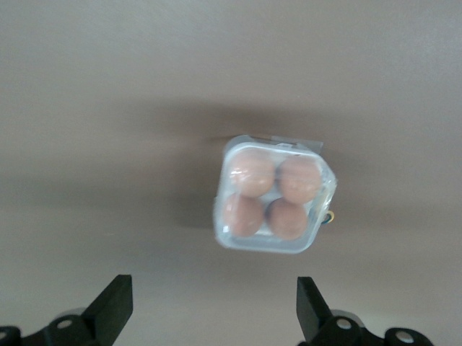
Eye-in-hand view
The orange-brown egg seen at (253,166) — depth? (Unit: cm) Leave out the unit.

25.1

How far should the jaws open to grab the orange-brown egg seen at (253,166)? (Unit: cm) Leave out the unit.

4.0

